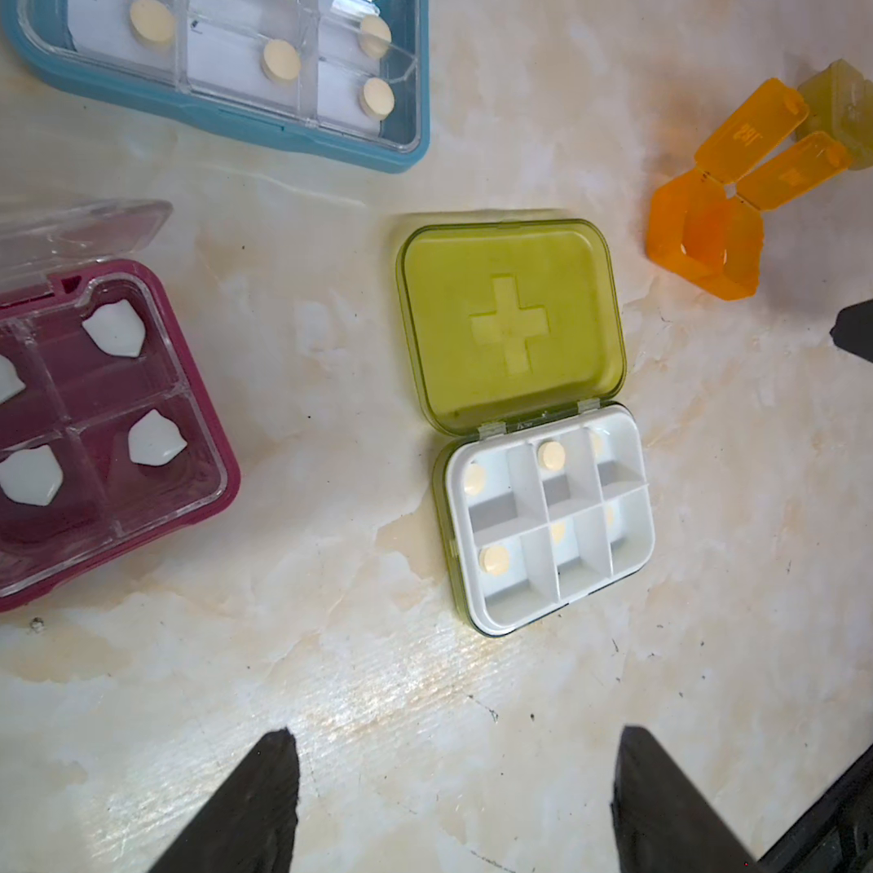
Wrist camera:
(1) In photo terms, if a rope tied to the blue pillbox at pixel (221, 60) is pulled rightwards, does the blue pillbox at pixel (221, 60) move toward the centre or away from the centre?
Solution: toward the centre
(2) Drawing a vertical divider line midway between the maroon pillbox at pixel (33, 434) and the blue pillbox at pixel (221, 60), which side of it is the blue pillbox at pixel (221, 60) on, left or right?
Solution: right
